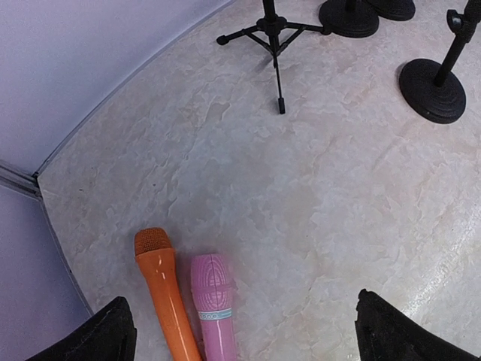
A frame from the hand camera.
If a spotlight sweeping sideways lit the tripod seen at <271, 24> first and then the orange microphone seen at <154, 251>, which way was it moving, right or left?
left
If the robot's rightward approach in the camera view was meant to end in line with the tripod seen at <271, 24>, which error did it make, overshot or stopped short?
stopped short
